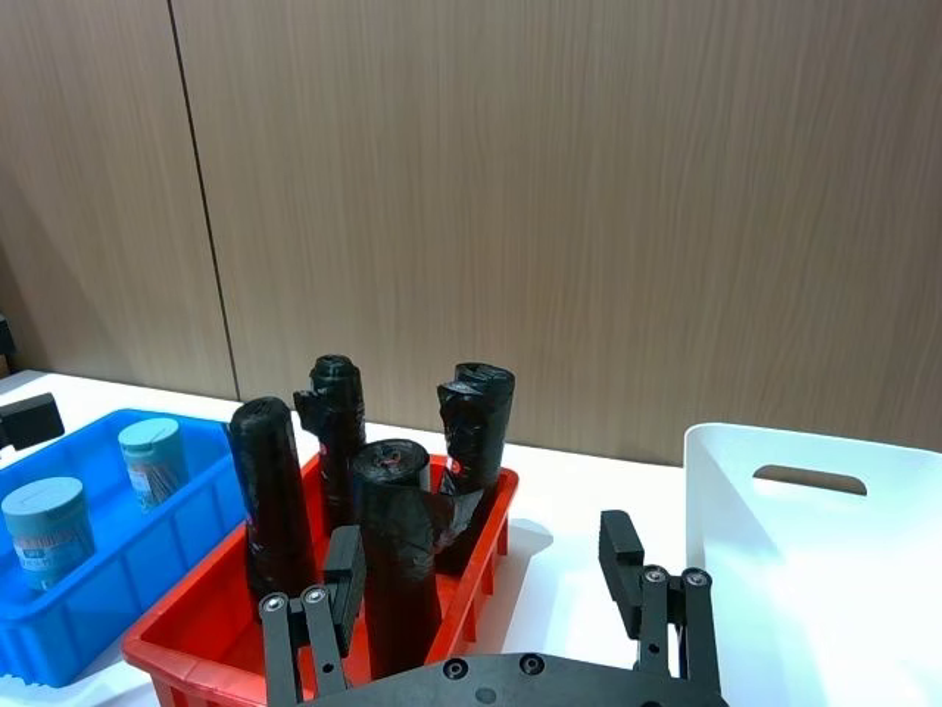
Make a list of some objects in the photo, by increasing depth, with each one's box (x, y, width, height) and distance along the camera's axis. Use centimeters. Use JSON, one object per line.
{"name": "black plastic bag roll", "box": [352, 439, 90, 240], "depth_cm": 31.1}
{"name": "blue plastic bin", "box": [0, 409, 244, 277], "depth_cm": 35.2}
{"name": "red plastic bin", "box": [122, 458, 396, 249], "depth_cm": 36.7}
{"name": "black plastic bag roll", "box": [228, 398, 87, 218], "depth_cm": 38.9}
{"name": "blue cylindrical container", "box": [0, 477, 94, 114], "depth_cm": 40.7}
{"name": "black plastic bag roll", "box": [437, 362, 78, 212], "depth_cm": 42.1}
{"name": "white plastic bin", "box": [684, 424, 258, 283], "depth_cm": 43.5}
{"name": "black plastic bag roll", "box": [294, 355, 71, 178], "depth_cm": 45.0}
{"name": "blue cylindrical container", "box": [118, 418, 70, 93], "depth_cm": 49.9}

